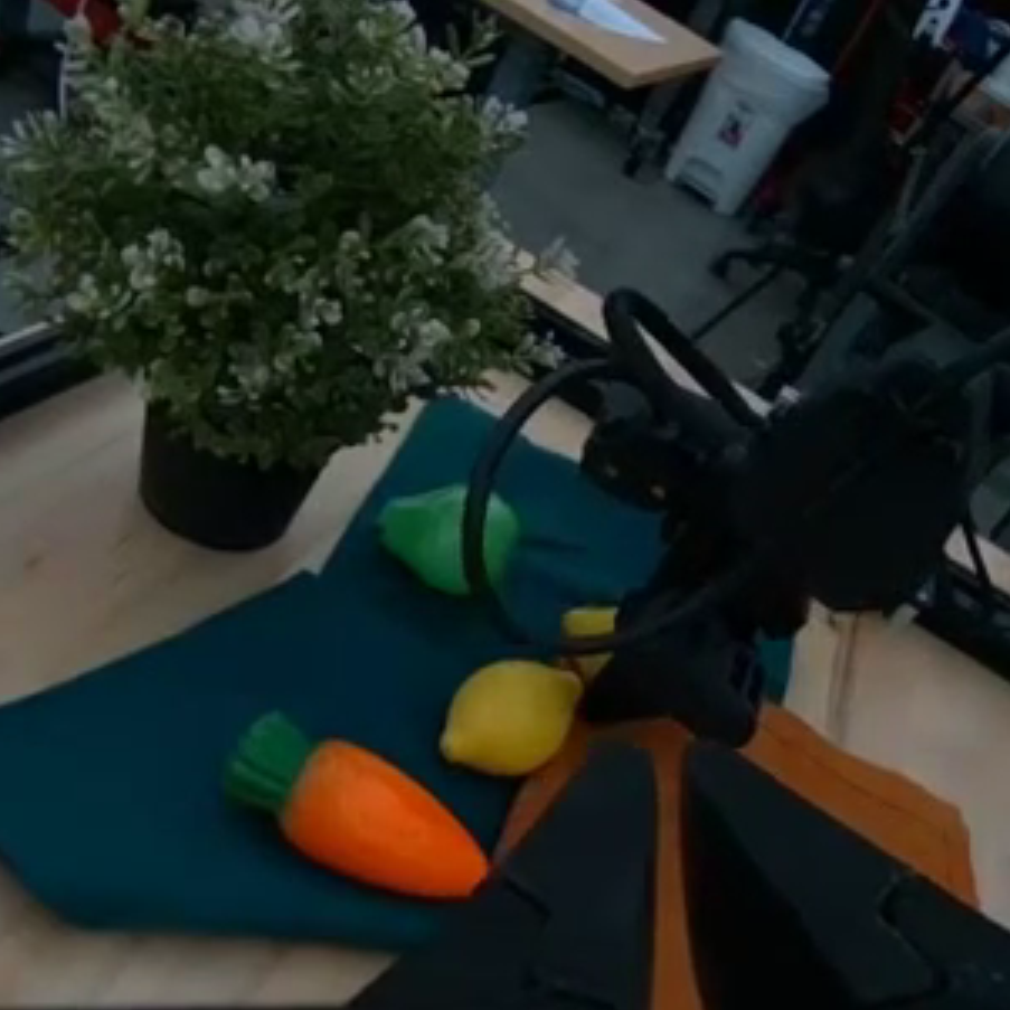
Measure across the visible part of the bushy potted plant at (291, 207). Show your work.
Physical size: about 15.0 cm
Endpoints: (74, 343), (470, 97)
Size in pixels = sqrt((470 - 74)^2 + (343 - 97)^2) = 466 px
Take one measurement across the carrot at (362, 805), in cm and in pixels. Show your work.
Physical size: about 3.7 cm
Endpoints: (333, 866), (385, 761)
Size in pixels = sqrt((385 - 333)^2 + (866 - 761)^2) = 117 px
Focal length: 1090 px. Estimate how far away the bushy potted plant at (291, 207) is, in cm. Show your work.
Depth = focal length * physical size / size in pixels = 1090 * 15.0 / 466 = 35.1 cm
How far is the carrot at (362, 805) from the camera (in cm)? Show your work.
Depth = focal length * physical size / size in pixels = 1090 * 3.7 / 117 = 34.5 cm
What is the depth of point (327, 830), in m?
0.34
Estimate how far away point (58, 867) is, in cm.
30.6
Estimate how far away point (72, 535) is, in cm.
42.3
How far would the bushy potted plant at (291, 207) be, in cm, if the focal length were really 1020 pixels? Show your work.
Depth = focal length * physical size / size in pixels = 1020 * 15.0 / 466 = 32.8 cm
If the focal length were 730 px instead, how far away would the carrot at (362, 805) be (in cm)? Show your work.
Depth = focal length * physical size / size in pixels = 730 * 3.7 / 117 = 23.1 cm
